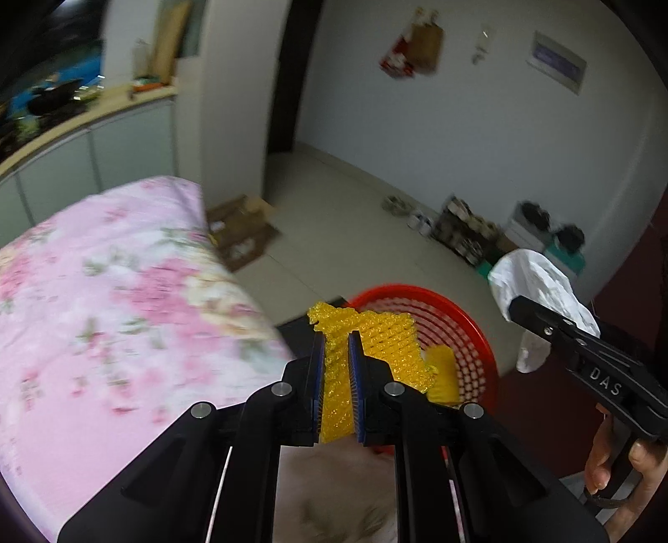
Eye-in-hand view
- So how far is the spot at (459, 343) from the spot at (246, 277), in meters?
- roughly 0.986 metres
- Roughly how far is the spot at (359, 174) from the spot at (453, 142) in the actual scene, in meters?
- roughly 0.849 metres
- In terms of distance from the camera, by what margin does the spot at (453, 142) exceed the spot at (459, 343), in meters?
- roughly 1.133 metres
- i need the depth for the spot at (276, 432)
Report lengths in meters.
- roughly 0.061 metres
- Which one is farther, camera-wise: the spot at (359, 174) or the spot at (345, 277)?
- the spot at (359, 174)
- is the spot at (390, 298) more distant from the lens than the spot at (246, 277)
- no
